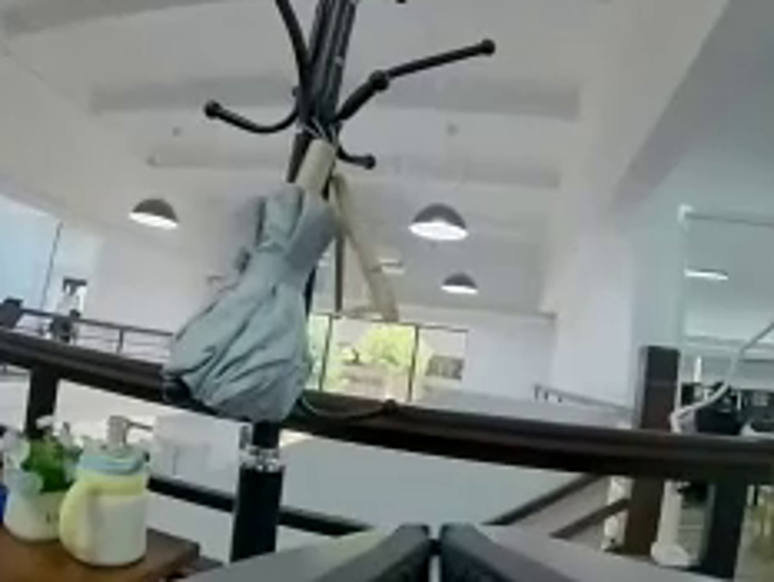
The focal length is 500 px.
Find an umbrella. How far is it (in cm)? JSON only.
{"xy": [257, 310], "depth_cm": 42.3}
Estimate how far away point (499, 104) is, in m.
4.19
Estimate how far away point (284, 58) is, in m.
4.05
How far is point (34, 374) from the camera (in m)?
0.96
